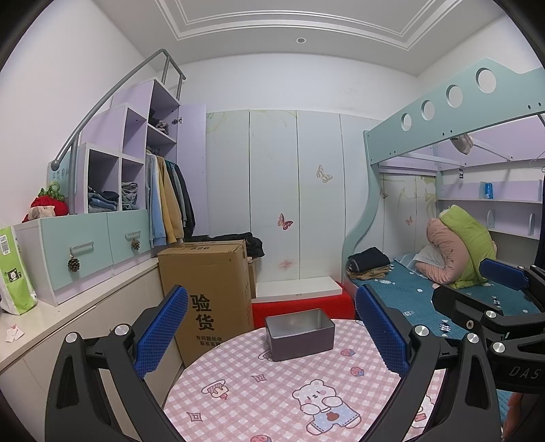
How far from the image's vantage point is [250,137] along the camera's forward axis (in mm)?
1648

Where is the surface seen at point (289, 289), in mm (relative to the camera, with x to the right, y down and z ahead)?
(120, 470, 1573)

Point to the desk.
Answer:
(259,401)

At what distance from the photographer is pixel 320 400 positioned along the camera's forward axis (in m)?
0.269

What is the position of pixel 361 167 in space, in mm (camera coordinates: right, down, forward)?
(780, -541, 1705)

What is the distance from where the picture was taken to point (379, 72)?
5.339 feet

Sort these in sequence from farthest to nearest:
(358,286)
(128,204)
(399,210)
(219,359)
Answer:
1. (399,210)
2. (358,286)
3. (128,204)
4. (219,359)

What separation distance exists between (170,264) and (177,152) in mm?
1005

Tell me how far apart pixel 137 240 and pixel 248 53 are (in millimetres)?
1980

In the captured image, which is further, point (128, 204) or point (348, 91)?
point (348, 91)

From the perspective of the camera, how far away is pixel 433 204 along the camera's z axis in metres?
1.757

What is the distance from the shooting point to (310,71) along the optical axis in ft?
5.288

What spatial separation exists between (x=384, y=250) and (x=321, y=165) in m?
0.980

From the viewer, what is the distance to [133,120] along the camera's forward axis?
0.971 metres

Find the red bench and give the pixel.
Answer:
(303,306)

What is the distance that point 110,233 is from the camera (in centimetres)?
73.7

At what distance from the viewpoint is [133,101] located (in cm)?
99.7

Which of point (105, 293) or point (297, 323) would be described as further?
point (105, 293)

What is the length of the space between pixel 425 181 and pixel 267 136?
1638mm
